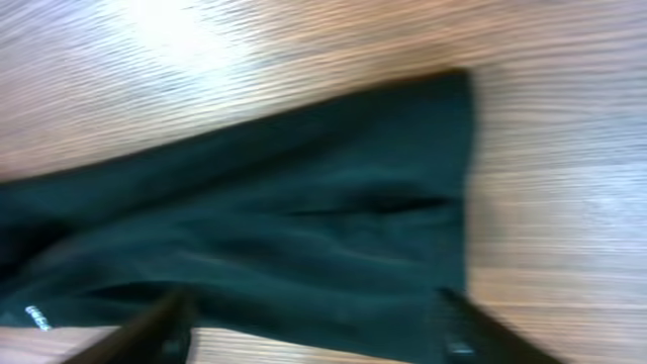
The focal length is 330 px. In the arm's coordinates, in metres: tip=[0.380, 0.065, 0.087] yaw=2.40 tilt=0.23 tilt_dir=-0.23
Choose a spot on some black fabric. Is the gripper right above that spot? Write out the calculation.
Black fabric: pixel (290, 212)
Where the gripper would land: (355, 162)
Error right in the picture ≈ -0.038 m
Error up in the picture ≈ -0.042 m
Picture right, in the arm's axes = (cos(yaw), sin(yaw)) = (cos(2.40), sin(2.40)) = (-0.737, 0.675)
Picture up, in the arm's axes = (-sin(yaw), cos(yaw)) = (-0.675, -0.737)
Move = error right · picture right + error up · picture up = -0.038 · (-0.737, 0.675) + (-0.042) · (-0.675, -0.737) = (0.056, 0.005) m
New position = tip + move = (0.380, 0.065) + (0.056, 0.005) = (0.436, 0.070) m
Length of the move = √(0.056² + 0.005²) = 0.056 m
Lined up (within 0.02 m)? 0.056 ≥ 0.02, so no
